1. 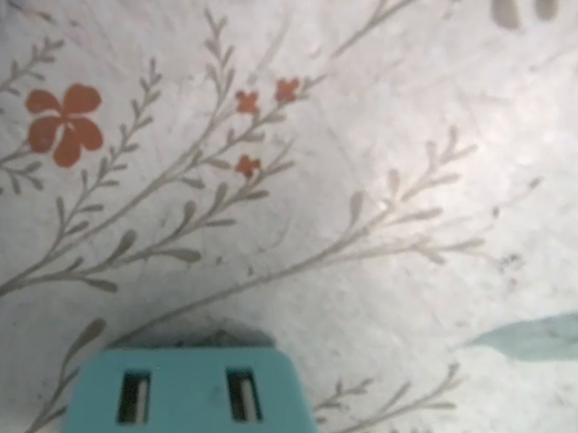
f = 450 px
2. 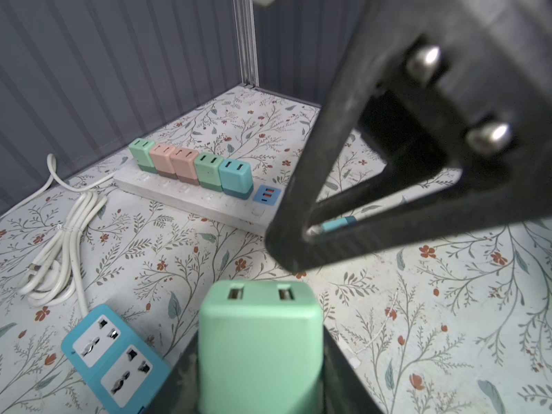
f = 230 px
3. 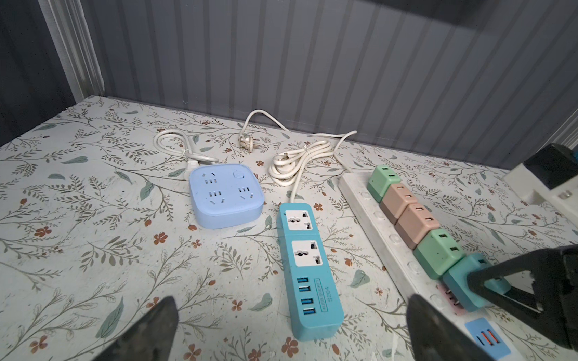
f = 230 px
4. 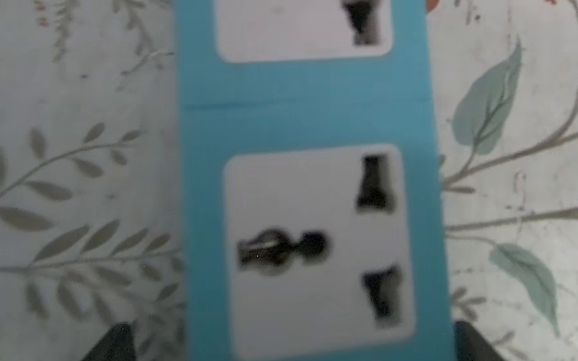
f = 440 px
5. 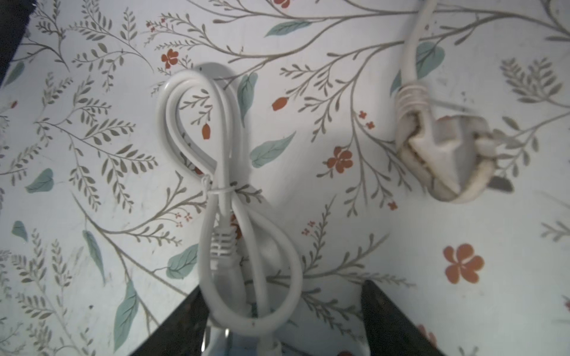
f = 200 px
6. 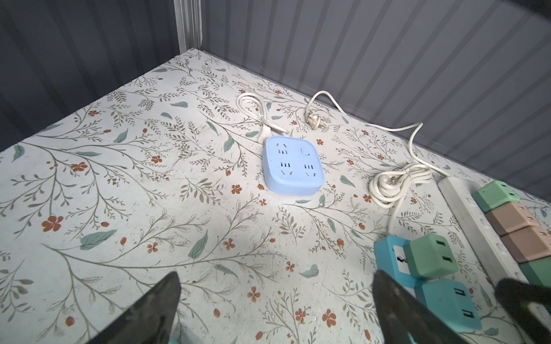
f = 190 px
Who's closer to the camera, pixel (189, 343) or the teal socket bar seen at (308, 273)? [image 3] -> Pixel (189, 343).
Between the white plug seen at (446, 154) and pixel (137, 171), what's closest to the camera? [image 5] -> The white plug seen at (446, 154).
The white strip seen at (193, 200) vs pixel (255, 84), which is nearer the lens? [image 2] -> The white strip seen at (193, 200).
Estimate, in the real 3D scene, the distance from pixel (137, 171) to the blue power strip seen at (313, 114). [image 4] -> 5.1 centimeters.
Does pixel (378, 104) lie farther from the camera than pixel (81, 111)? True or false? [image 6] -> True.
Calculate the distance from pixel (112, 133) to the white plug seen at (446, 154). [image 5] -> 20.9 centimeters.
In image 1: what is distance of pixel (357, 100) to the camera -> 7.5 centimeters.
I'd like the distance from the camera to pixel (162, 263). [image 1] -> 8.2 centimeters.
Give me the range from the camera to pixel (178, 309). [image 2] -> 26.4 centimeters.
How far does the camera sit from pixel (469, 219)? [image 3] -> 44.5 centimeters.
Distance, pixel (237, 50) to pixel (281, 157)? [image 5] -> 7.9 centimeters.
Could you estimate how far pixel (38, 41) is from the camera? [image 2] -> 35.3 centimeters.
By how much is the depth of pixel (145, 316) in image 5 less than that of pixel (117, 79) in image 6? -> 27.5 centimeters.
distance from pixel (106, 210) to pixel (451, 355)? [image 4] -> 7.9 centimeters.
